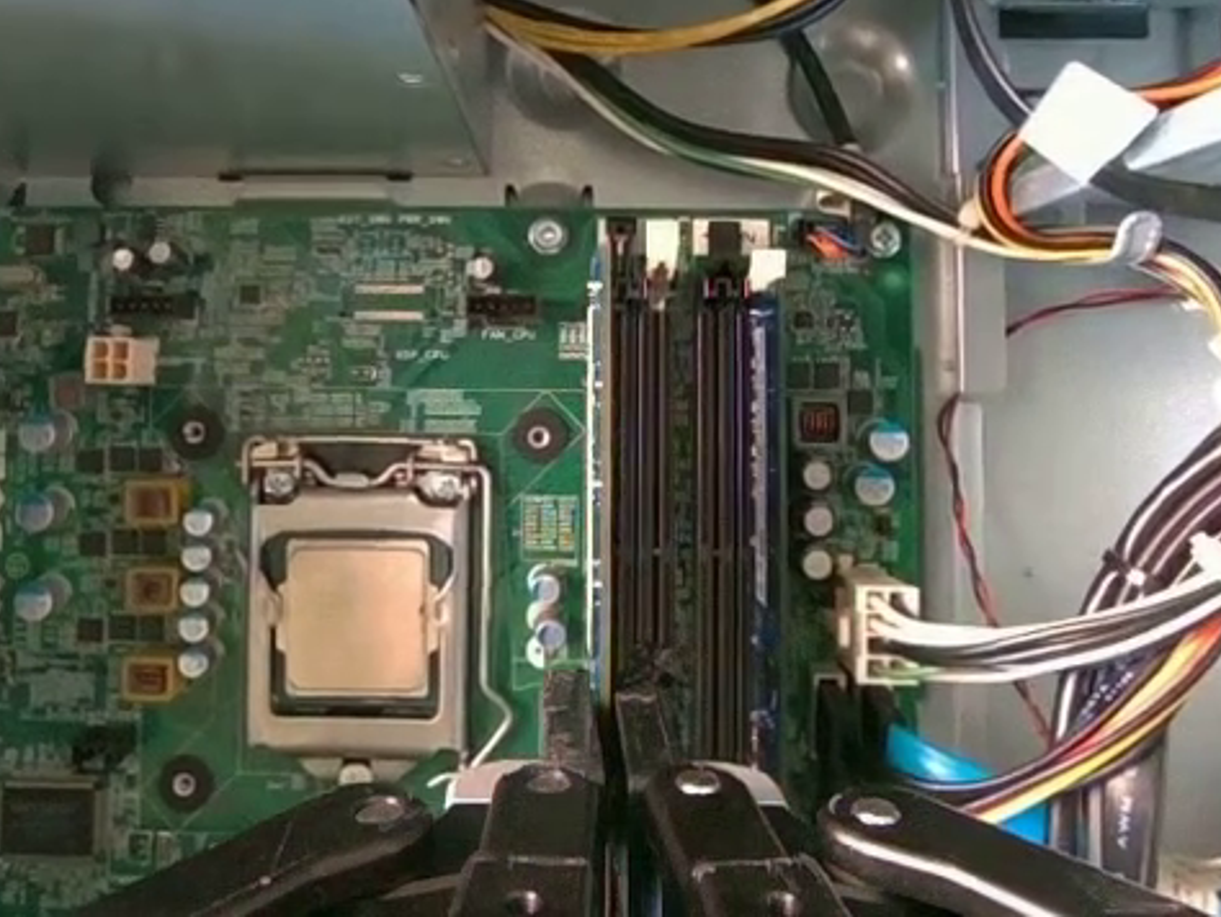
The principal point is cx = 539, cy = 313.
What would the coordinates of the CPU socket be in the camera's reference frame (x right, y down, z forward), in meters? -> (-0.037, 0.045, 0.216)
